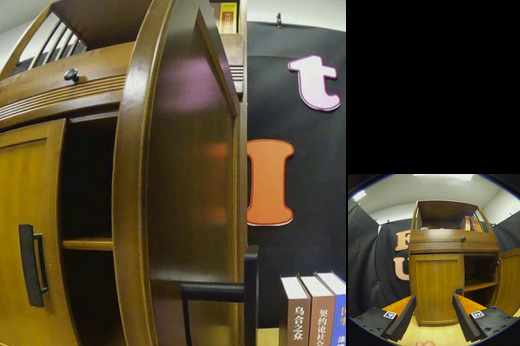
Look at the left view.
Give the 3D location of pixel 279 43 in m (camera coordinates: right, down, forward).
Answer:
(0.414, -0.689, 1.033)

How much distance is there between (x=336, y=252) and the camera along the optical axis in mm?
751

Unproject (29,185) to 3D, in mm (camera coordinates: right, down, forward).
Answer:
(-261, 11, 442)

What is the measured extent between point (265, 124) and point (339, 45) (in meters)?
0.659

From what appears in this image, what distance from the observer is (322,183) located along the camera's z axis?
824 millimetres

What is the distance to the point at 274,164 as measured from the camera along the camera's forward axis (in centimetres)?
86.5

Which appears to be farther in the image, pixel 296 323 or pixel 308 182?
pixel 308 182

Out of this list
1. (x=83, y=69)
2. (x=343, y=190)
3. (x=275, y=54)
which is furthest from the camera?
(x=275, y=54)

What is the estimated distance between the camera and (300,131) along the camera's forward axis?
0.891m

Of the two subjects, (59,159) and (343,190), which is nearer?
(59,159)

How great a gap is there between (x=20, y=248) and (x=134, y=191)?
1.260ft

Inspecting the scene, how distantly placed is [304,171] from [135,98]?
0.859 m

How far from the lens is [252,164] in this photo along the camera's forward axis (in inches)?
34.65

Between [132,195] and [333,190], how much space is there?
889 mm

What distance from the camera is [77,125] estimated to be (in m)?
0.466

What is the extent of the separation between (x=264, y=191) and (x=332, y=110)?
0.465 m

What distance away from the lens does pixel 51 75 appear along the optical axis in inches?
18.93

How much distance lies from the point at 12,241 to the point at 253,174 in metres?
0.736

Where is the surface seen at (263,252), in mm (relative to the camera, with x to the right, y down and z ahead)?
(293, 293, 816)

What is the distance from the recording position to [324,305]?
341mm

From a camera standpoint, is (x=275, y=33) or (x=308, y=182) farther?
(x=275, y=33)

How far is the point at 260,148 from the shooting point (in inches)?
34.85

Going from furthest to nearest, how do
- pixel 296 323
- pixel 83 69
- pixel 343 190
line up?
pixel 343 190 → pixel 83 69 → pixel 296 323
